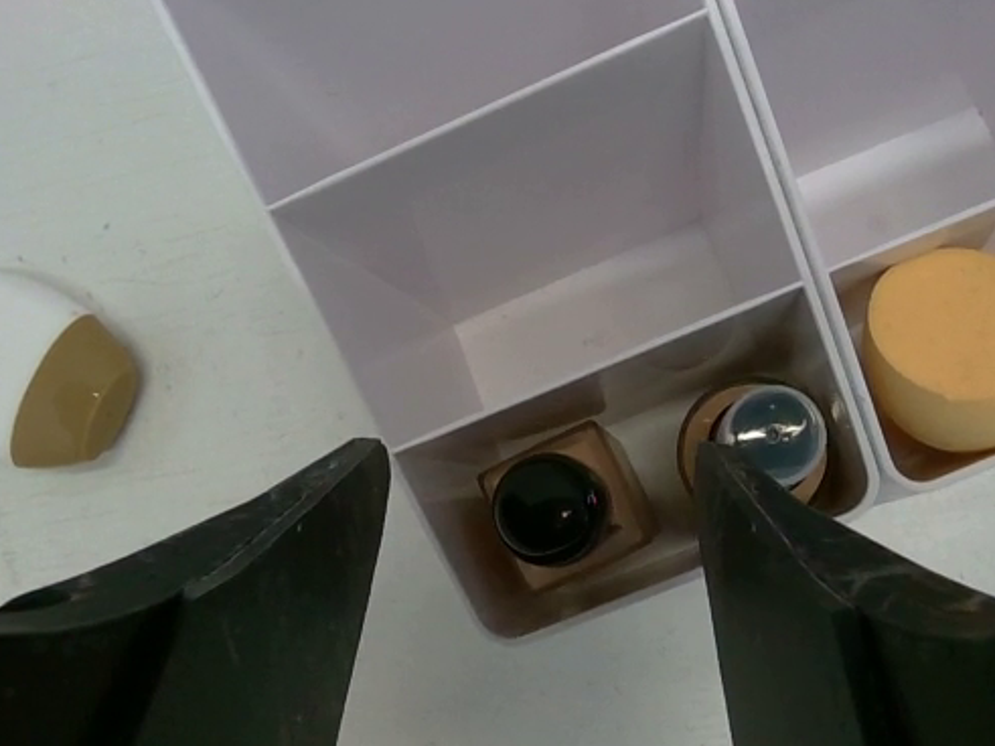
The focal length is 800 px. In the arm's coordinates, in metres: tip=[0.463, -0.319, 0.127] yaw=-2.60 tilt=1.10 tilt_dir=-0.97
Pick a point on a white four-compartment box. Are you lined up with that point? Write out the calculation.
White four-compartment box: at (438, 59)
Spot straight below the gripper: (542, 462)
Gap right in the picture ≈ -0.030 m
Gap up in the picture ≈ 0.102 m
Picture right, in the arm's axes = (cos(yaw), sin(yaw)) = (cos(-2.60), sin(-2.60)) = (-0.857, -0.516)
Picture up, in the arm's axes = (-sin(yaw), cos(yaw)) = (0.516, -0.857)
Move = gap right × picture right + gap up × picture up = -0.030 × (-0.857, -0.516) + 0.102 × (0.516, -0.857) = (0.078, -0.072) m
New position = tip + move = (0.463, -0.319) + (0.078, -0.072) = (0.541, -0.391) m
Distance to move = √(0.078² + (-0.072)²) = 0.106 m
Lined up (within 0.02 m)? 0.106 ≥ 0.02, so no
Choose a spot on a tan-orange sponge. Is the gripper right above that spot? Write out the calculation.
Tan-orange sponge: at (963, 345)
Spot straight below the gripper: (542, 462)
Gap right in the picture ≈ 0.084 m
Gap up in the picture ≈ 0.024 m
Picture right, in the arm's axes = (cos(yaw), sin(yaw)) = (cos(-2.60), sin(-2.60)) = (-0.857, -0.516)
Picture up, in the arm's axes = (-sin(yaw), cos(yaw)) = (0.516, -0.857)
Move = gap right × picture right + gap up × picture up = 0.084 × (-0.857, -0.516) + 0.024 × (0.516, -0.857) = (-0.060, -0.064) m
New position = tip + move = (0.463, -0.319) + (-0.060, -0.064) = (0.403, -0.383) m
Distance to move = √((-0.060)² + (-0.064)²) = 0.088 m
Lined up (within 0.02 m)? 0.088 ≥ 0.02, so no
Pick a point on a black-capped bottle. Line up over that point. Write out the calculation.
Black-capped bottle: at (548, 511)
Spot straight below the gripper: (542, 462)
Gap right in the picture ≈ 0.001 m
Gap up in the picture ≈ -0.010 m
Picture right, in the arm's axes = (cos(yaw), sin(yaw)) = (cos(-2.60), sin(-2.60)) = (-0.857, -0.516)
Picture up, in the arm's axes = (-sin(yaw), cos(yaw)) = (0.516, -0.857)
Move = gap right × picture right + gap up × picture up = 0.001 × (-0.857, -0.516) + (-0.010) × (0.516, -0.857) = (-0.006, 0.008) m
New position = tip + move = (0.463, -0.319) + (-0.006, 0.008) = (0.457, -0.311) m
Distance to move = √((-0.006)² + 0.008²) = 0.010 m
Lined up already (within 0.02 m)? 0.010 < 0.02, so yes
